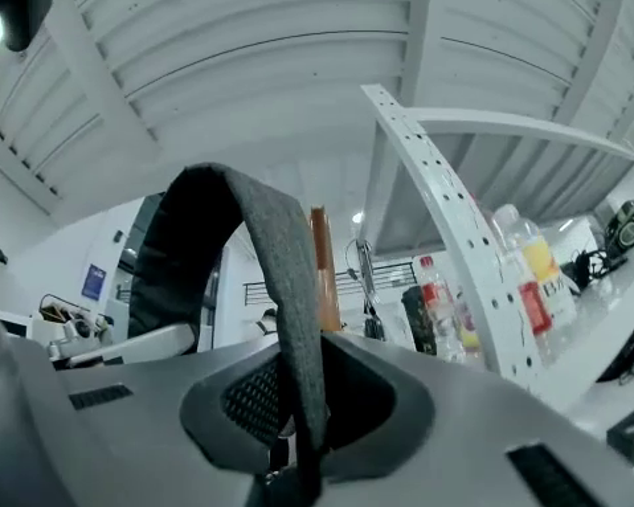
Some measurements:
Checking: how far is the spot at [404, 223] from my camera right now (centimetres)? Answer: Roughly 60.0cm.
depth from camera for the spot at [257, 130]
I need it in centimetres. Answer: That's 107.1cm.
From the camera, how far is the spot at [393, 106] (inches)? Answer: 11.1in, roughly.
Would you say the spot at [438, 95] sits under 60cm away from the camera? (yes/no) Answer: no
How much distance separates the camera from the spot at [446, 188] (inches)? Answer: It's about 7.6in away.
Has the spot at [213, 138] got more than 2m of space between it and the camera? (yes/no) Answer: no
